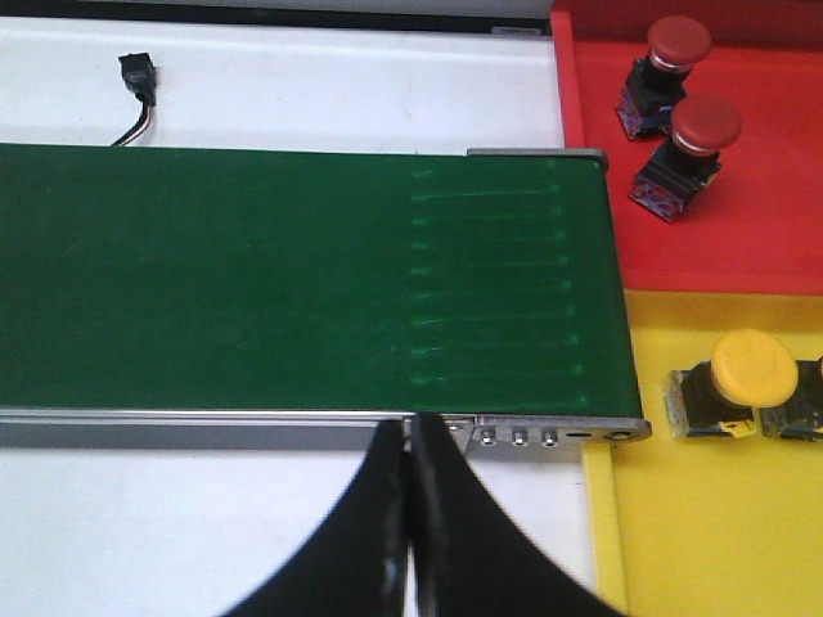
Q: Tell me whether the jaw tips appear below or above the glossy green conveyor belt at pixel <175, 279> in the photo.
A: Below.
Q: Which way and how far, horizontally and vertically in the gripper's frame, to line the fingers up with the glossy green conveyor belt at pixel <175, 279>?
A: 11.9cm to the left, 3.3cm down.
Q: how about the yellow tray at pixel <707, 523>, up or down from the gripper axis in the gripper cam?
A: Down.
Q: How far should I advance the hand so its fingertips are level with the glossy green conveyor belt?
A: 19.8cm.
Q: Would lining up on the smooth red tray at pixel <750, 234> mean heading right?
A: Yes.
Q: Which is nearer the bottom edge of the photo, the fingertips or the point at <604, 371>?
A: The fingertips.
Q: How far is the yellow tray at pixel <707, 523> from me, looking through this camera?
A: 32.9cm.
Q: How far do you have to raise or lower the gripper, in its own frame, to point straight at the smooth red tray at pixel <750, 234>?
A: 3.7cm down.
